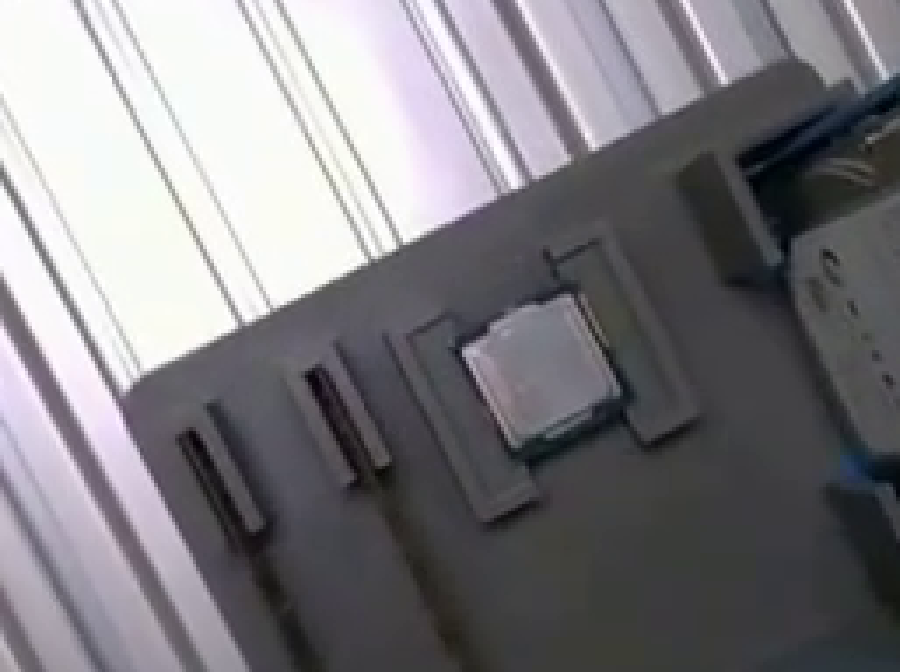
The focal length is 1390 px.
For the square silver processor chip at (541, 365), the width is 0.033 metres.
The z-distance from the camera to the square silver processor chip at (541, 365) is 0.356 metres.
